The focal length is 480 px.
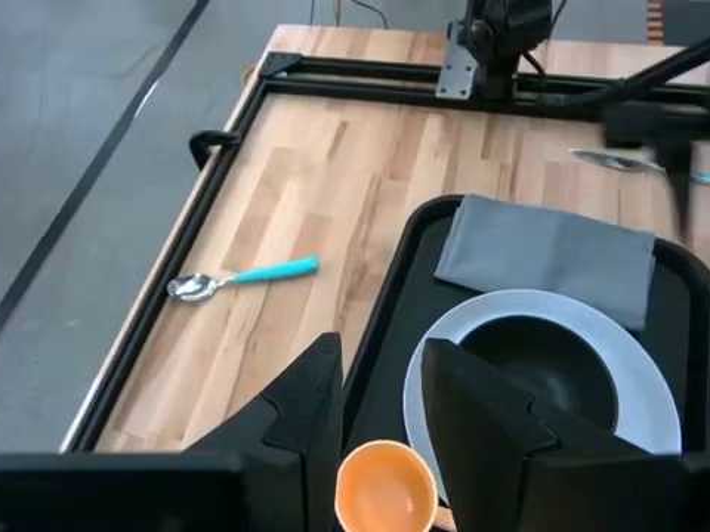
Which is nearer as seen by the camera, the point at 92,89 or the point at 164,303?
the point at 164,303

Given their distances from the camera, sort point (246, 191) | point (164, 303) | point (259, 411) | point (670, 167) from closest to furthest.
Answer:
point (259, 411)
point (670, 167)
point (164, 303)
point (246, 191)

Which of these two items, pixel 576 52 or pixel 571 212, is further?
pixel 576 52

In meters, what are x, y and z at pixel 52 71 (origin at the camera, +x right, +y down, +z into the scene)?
(-1.580, -1.016, 2.434)

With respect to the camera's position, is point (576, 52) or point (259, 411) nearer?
point (259, 411)

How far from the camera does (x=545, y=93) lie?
2.580ft

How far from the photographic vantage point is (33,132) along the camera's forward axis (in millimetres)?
2187

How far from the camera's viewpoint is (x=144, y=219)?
1.847 metres

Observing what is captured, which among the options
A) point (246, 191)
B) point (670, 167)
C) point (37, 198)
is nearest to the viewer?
point (670, 167)

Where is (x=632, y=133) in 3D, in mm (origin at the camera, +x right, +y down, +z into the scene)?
(207, -99, 363)

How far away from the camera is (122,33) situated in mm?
2576

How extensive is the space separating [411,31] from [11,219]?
182.7cm

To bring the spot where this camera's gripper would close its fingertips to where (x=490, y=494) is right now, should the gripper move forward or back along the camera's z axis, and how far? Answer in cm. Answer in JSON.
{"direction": "back", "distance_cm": 3.9}

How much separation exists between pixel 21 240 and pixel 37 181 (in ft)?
1.040

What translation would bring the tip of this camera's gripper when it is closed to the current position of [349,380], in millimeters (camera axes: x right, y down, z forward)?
(-12, 105, 414)

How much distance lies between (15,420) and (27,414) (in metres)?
0.039

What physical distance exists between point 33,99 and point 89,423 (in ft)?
7.990

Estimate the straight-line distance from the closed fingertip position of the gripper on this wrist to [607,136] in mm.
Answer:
343

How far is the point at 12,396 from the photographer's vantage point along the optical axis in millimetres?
1492

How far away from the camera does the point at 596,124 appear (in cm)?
75.3

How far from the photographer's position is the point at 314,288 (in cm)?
60.9

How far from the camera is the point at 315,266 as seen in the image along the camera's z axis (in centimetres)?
63.2

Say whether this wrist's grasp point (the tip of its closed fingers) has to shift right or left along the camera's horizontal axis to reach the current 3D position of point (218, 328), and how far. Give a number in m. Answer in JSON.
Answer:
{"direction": "left", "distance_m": 0.177}

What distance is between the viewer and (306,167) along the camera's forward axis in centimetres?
75.3

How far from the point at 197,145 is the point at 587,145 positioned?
611 millimetres

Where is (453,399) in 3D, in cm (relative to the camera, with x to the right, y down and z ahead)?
(1.7, 2.3, 8.4)

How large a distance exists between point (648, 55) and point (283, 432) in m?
0.977
